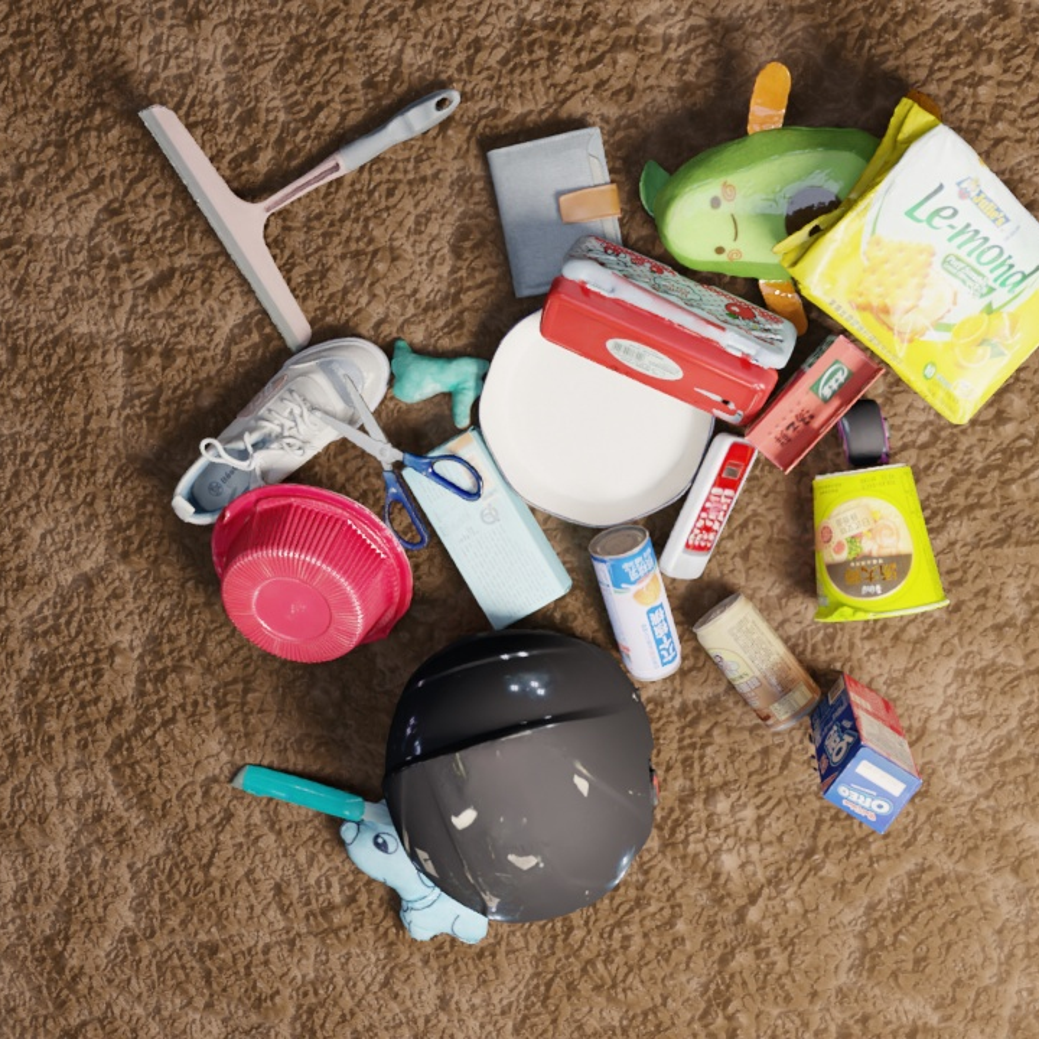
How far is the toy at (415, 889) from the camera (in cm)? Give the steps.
Opposite edges: (365, 804), (484, 937)
True size ≈ 17.1 cm
Size in the image = sqrt((484 - 365)^2 + (937 - 804)^2) = 178 px
Focal length ≈ 1320 px
Distance from the camera = focal length * true size / size in the image = 1320 * 17.1 / 178 = 126.8 cm
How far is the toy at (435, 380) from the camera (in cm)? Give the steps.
Opposite edges: (390, 364), (482, 387)
True size ≈ 8.5 cm
Size in the image = sqrt((482 - 390)^2 + (387 - 364)^2) = 95 px
Distance from the camera = focal length * true size / size in the image = 1320 * 8.5 / 95 = 118.1 cm
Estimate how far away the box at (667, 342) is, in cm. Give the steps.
Opposite edges: (554, 280), (776, 381)
True size ≈ 20.2 cm
Size in the image = sqrt((776 - 554)^2 + (381 - 280)^2) = 244 px
Distance from the camera = focal length * true size / size in the image = 1320 * 20.2 / 244 = 109.3 cm
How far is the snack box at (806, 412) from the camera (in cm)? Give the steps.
Opposite edges: (860, 346), (763, 456)
True size ≈ 12.1 cm
Size in the image = sqrt((860 - 763)^2 + (456 - 346)^2) = 147 px
Distance from the camera = focal length * true size / size in the image = 1320 * 12.1 / 147 = 108.7 cm
